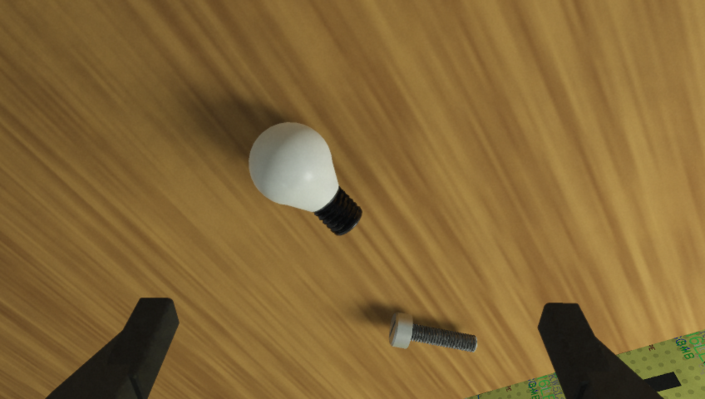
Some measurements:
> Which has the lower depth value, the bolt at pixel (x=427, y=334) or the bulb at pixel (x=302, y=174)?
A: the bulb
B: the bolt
A
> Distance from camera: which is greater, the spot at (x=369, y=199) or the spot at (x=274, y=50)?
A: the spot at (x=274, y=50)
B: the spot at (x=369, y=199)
B
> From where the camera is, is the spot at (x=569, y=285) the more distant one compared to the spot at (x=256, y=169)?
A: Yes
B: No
A
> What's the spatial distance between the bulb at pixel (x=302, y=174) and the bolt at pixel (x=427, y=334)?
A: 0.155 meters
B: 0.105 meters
B
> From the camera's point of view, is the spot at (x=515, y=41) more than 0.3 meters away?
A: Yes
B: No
B
